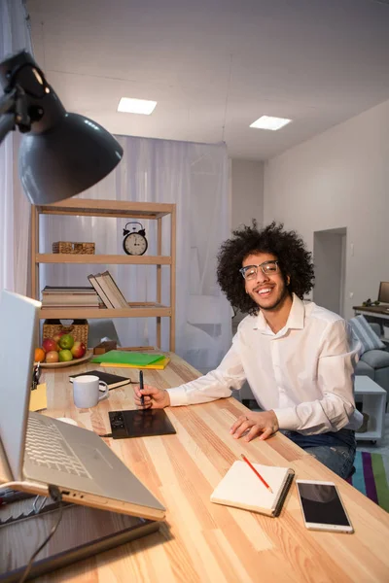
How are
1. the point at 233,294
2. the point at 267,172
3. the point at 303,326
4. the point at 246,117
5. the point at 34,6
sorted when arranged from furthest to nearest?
1. the point at 267,172
2. the point at 246,117
3. the point at 34,6
4. the point at 233,294
5. the point at 303,326

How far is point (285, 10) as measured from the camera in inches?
118

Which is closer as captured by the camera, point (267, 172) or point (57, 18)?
point (57, 18)

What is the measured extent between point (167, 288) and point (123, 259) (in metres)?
1.95

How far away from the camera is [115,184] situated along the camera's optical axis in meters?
4.14

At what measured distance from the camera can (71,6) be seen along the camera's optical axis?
9.79ft

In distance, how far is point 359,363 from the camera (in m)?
3.50

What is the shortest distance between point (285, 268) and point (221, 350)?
2.85 meters

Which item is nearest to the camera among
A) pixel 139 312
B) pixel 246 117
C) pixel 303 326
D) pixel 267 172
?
pixel 303 326

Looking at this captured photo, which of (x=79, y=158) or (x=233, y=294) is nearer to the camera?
(x=79, y=158)

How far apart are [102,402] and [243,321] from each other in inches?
24.5

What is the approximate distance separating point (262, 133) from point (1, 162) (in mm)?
4649

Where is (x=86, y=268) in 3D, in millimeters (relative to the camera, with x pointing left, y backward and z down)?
(1044, -4047, -220)

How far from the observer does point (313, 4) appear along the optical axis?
2939 millimetres

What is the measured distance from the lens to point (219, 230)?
4414 millimetres

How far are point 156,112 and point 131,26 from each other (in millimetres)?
1679

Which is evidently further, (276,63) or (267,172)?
(267,172)

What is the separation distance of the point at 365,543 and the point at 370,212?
484 centimetres

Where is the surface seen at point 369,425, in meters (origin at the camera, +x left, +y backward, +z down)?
(-1.16, -2.79, 0.89)

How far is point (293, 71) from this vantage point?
393 cm

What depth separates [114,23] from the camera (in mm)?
3184

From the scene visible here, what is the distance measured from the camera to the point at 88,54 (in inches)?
143

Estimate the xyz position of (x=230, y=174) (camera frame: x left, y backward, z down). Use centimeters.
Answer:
(-61, -704, -196)
